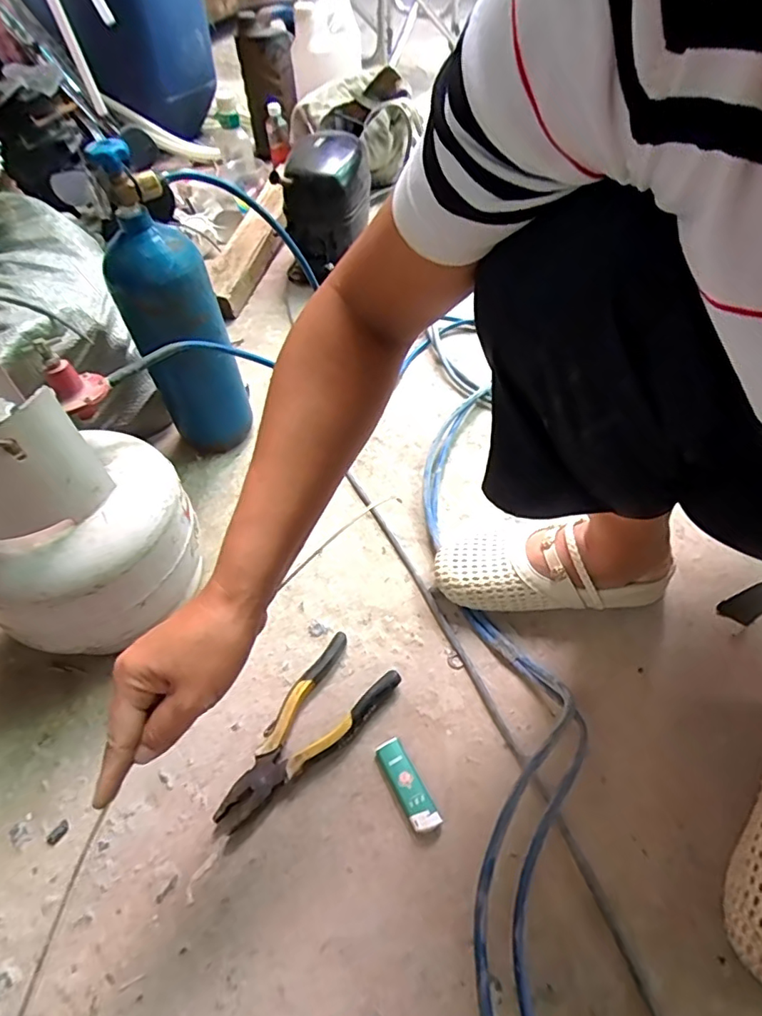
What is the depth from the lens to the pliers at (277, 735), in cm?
50.6
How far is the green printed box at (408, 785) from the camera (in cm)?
48.2
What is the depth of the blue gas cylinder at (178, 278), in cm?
63.5
